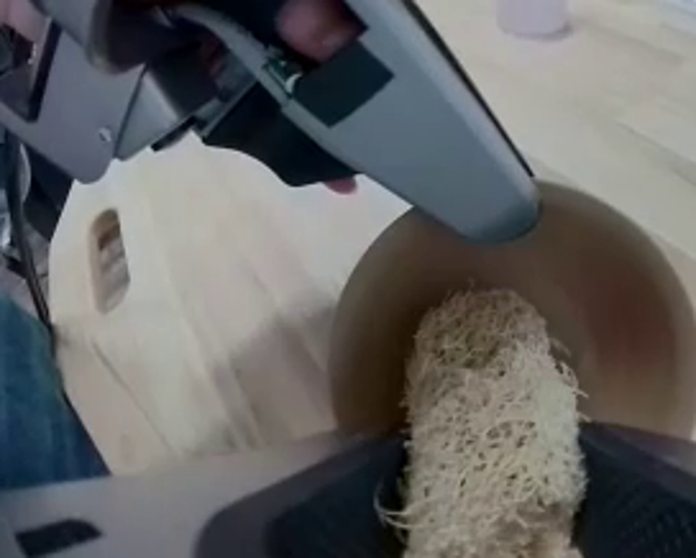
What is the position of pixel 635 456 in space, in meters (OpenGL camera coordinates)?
(0.059, -0.042, -0.066)

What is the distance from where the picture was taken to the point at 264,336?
218 mm

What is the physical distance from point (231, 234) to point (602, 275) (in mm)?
230

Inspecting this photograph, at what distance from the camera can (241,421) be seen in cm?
19.8

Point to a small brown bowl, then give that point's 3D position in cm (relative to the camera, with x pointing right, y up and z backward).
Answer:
(638, 321), at (8.8, -1.6, -9.7)

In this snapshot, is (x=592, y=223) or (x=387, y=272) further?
(x=387, y=272)

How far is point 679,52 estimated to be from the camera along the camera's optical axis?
24.0cm

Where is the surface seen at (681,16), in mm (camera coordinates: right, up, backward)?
(366, 316, -275)

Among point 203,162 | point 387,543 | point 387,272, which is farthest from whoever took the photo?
point 203,162

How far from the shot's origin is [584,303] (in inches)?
4.21

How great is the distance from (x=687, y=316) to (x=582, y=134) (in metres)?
0.186

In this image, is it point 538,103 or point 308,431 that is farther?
point 538,103

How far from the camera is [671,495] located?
5.0 centimetres

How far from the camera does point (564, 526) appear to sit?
7.8 centimetres

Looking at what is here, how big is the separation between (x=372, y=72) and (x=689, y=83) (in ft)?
1.099

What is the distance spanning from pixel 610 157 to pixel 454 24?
0.881 ft

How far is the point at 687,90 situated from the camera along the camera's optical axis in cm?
21.1

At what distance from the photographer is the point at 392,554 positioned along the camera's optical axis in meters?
0.096
